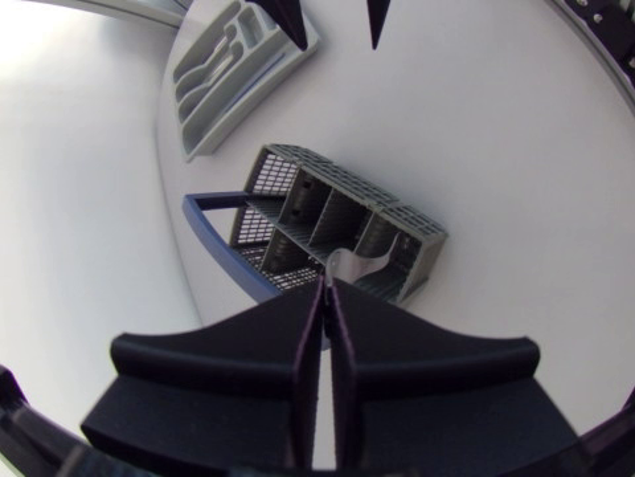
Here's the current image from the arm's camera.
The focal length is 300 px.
Question: Less than 80 centimetres from the camera: is that where the grey basket located at x=352, y=227 is?
Answer: Yes.

Question: i need the depth for the spot at x=576, y=260
(in centimeters) A rough figure will do.
Answer: 24 centimetres.

Question: Work out whether the spot at x=140, y=89 or the spot at x=487, y=155 is the more distant one.
Answer: The spot at x=140, y=89.

Question: If you measured straight from the spot at x=576, y=260 to the grey basket located at x=352, y=227 with a ruler, what would you get? (in centimeters) A rough figure will do.
Answer: 27 centimetres.

Question: The spot at x=478, y=33 — depth? (in centimeters) A rough figure will do.
Answer: 27 centimetres.

Question: Checking: how far is the spot at x=478, y=289 from my camera right now? (in centimeters) A rough figure will do.
Answer: 32 centimetres.

Question: What is the distance between the camera and the spot at x=455, y=62? (in centimeters) A rough figure will do.
Answer: 30 centimetres.

